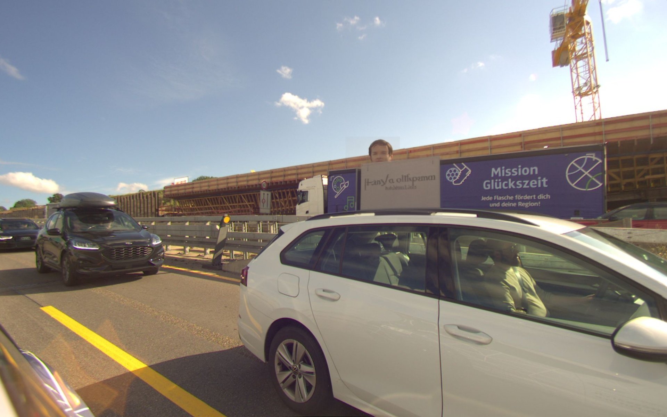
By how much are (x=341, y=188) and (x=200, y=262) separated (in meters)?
12.0

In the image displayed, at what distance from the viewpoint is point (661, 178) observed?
20193 mm

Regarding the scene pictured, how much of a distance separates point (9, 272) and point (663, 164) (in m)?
27.3

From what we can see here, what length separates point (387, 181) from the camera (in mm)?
18836

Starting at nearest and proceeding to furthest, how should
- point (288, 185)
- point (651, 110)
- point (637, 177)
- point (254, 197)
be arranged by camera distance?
1. point (637, 177)
2. point (651, 110)
3. point (288, 185)
4. point (254, 197)

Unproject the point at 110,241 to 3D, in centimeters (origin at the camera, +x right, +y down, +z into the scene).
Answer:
(-463, 71, 738)

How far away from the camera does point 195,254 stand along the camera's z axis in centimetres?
1205

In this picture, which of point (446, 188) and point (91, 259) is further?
point (446, 188)

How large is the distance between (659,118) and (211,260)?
2072 centimetres

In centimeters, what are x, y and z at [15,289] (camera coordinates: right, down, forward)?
(-636, 162, 706)

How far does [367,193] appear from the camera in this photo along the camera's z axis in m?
19.7

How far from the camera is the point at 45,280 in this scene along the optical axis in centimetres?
800

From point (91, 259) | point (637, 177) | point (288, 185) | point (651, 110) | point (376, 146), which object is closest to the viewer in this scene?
point (91, 259)

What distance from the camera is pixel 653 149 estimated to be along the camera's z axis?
17.4 meters

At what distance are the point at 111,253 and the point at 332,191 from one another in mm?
14732

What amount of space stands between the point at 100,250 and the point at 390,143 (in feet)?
69.0

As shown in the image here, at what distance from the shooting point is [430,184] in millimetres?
17314

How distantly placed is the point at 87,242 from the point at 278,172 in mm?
25684

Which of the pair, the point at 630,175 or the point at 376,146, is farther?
the point at 376,146

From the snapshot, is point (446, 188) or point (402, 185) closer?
point (446, 188)

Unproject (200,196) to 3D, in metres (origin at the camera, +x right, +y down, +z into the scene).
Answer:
(-15.65, -1.30, 42.53)

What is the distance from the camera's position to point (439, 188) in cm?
1700

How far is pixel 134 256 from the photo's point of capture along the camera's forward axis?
770 cm
